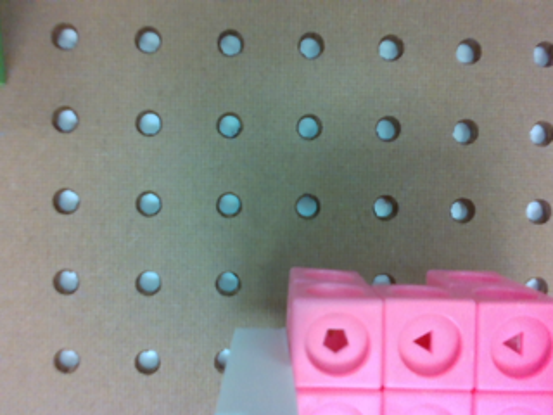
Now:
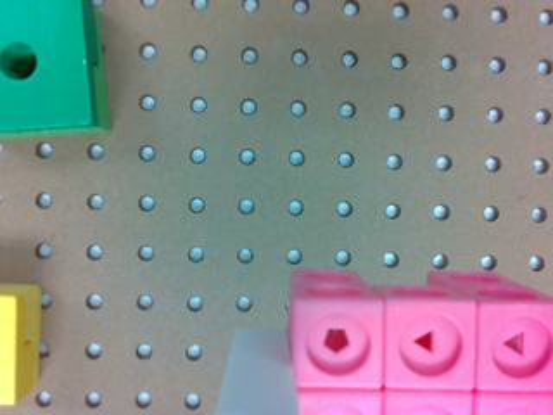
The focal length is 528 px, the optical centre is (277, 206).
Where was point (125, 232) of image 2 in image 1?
[32, 249]
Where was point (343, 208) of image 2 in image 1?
[382, 207]
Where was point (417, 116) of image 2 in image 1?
[500, 60]
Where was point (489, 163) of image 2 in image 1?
out of view
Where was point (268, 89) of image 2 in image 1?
[263, 15]
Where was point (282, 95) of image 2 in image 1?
[285, 26]
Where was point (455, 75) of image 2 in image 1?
out of view
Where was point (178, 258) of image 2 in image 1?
[120, 289]
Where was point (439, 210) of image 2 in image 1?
[534, 208]
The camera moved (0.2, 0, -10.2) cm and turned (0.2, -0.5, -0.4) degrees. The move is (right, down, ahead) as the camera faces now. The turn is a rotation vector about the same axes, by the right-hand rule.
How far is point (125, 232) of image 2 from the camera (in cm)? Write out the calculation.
Match in image 1: (32, 249)
Lens distortion: small
With the camera's turn undone = (32, 249) rotated by (-0.2, 0.5, 0.4) degrees = (37, 249)
Shift in x = 37 - 125 = -88 px
Pixels from centre = 37 - 277 = -240 px
Depth = (focal length * move right - pixels from centre * move ahead) / shift = (528 * 0.2 - (-240) * (-10.2)) / (-88) = (105.6 - 2448) / (-88) = -2342.4 / (-88) = 26.6 cm
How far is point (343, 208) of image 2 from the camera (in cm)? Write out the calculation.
Match in image 1: (382, 207)
Lens distortion: small
With the camera's turn undone = (382, 207) rotated by (-0.2, 0.5, 0.4) degrees = (387, 210)
Shift in x = 387 - 343 = 44 px
Pixels from centre = 387 - 277 = 110 px
Depth = (focal length * move right - pixels from centre * move ahead) / shift = (528 * 0.2 - 110 * (-10.2)) / 44 = (105.6 - (-1122)) / 44 = 1227.6 / 44 = 27.9 cm
